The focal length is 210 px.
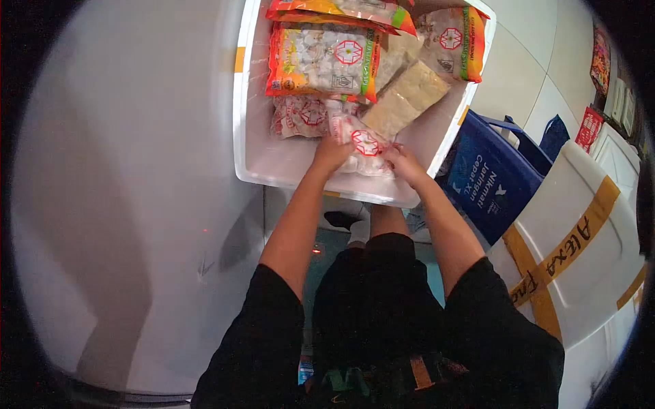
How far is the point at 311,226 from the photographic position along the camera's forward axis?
1.126ft

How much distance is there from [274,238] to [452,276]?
29.2 cm

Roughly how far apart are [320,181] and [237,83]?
23.3 centimetres

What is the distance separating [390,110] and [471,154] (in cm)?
35.8

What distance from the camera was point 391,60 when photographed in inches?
13.35

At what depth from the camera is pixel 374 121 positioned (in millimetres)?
445

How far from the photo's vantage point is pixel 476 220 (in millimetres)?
579

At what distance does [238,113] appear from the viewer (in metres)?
0.326

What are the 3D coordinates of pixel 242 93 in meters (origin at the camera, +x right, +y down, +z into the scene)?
(-0.153, -0.197, 0.297)

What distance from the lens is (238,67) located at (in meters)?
0.268

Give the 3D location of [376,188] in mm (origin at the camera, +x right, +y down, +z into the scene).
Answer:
(102, -45, 477)

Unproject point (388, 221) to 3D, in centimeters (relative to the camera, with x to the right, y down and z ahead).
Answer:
(16.2, 3.9, 58.3)

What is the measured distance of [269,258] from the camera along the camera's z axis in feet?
1.002

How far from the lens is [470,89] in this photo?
275 millimetres

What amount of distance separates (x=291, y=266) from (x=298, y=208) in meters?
0.093

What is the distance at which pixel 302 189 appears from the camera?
0.345 meters
